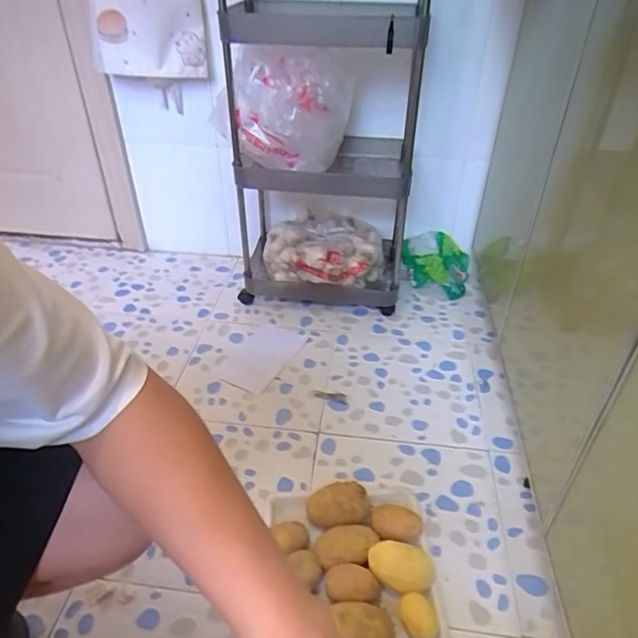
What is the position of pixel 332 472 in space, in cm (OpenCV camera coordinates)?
(2.3, 26.1, 85.2)

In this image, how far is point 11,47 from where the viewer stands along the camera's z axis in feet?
3.608

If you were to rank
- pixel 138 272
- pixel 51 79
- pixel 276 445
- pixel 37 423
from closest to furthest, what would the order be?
1. pixel 37 423
2. pixel 276 445
3. pixel 51 79
4. pixel 138 272

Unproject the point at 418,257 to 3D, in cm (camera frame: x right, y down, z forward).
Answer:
(24.8, -15.4, 125.0)

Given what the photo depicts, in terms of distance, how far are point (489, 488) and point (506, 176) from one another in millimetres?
720

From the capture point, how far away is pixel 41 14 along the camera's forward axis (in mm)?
1061

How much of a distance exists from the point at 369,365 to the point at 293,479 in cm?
33.0

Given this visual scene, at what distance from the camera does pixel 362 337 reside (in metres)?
1.140

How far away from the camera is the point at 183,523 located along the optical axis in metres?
0.337

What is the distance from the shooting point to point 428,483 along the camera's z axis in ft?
2.759

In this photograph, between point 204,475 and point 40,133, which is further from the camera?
point 40,133

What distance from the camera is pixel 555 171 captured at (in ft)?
3.389

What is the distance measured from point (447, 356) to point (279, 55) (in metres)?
0.683

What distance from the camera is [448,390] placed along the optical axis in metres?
1.014

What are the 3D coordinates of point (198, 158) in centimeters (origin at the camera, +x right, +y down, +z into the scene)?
(-29.3, -39.1, 122.2)

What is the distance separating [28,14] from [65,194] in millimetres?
392

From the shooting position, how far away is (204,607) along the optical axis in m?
0.669

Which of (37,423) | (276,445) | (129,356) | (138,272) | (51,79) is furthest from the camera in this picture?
(138,272)

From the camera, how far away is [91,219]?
1326 mm

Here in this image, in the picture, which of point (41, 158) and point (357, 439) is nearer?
point (357, 439)

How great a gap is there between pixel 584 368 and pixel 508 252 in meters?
0.339

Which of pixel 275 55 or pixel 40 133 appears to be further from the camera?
pixel 40 133

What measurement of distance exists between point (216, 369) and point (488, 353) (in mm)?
592
